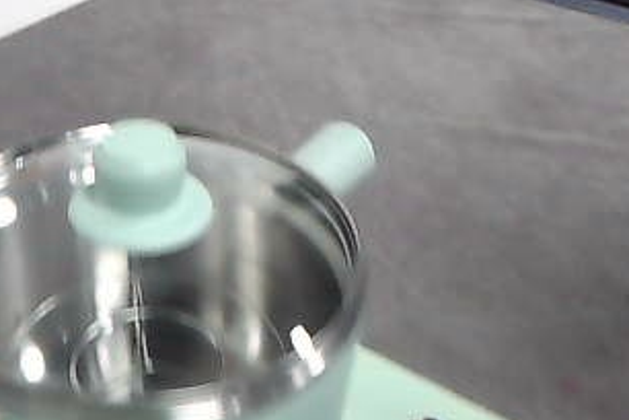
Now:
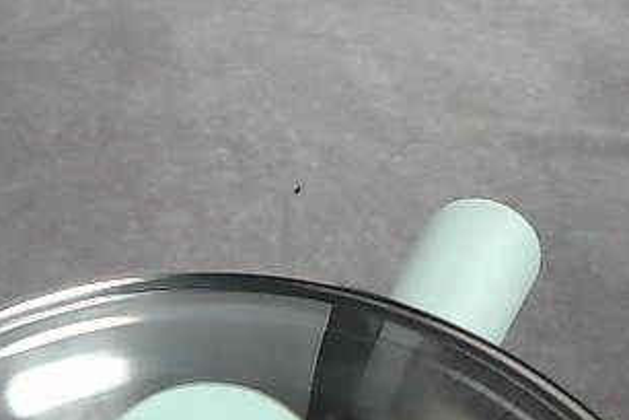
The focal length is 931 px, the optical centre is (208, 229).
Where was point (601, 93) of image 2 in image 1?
[518, 104]
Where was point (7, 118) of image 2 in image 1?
[86, 93]
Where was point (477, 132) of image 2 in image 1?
[418, 124]
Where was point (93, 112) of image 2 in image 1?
[146, 93]
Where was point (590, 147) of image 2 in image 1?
[498, 138]
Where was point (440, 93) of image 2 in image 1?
[399, 96]
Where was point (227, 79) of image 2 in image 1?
[245, 77]
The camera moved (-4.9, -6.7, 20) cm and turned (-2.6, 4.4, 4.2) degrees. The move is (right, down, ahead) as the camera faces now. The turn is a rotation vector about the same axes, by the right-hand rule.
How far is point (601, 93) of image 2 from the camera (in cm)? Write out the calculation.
Match in image 1: (518, 104)
Lens distortion: small
With the camera's turn undone = (518, 104) rotated by (2.6, -4.4, -4.2) degrees = (431, 44)
Shift in x = 431 - 601 = -170 px
Pixels from centre = 431 - 208 = 223 px
Depth = (focal length * move right - pixels from centre * move ahead) / shift = (931 * (-4.9) - 223 * 20) / (-170) = (-4561.9 - 4460) / (-170) = -9021.9 / (-170) = 53.1 cm
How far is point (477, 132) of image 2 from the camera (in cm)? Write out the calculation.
Match in image 1: (418, 124)
Lens distortion: small
With the camera's turn undone = (418, 124) rotated by (2.6, -4.4, -4.2) degrees = (335, 70)
Shift in x = 335 - 477 = -142 px
Pixels from centre = 335 - 208 = 127 px
Depth = (focal length * move right - pixels from centre * move ahead) / shift = (931 * (-4.9) - 127 * 20) / (-142) = (-4561.9 - 2540) / (-142) = -7101.9 / (-142) = 50.0 cm
